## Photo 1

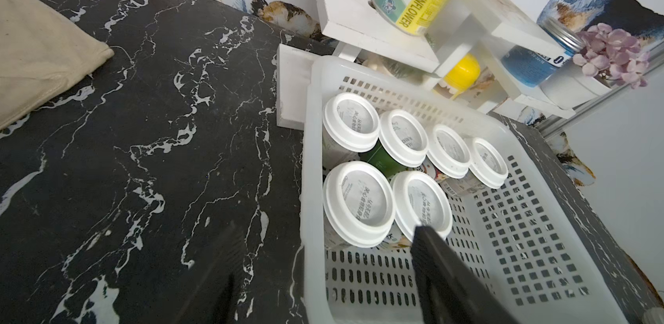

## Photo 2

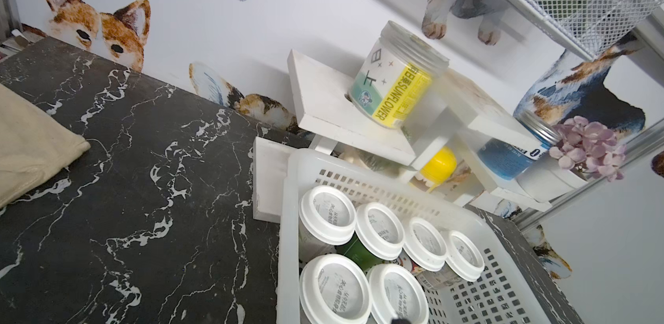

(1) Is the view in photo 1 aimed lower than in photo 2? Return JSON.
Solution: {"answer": "yes"}
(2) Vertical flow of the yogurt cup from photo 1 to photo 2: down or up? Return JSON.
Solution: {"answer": "down"}
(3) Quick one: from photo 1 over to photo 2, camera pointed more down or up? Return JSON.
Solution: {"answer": "up"}
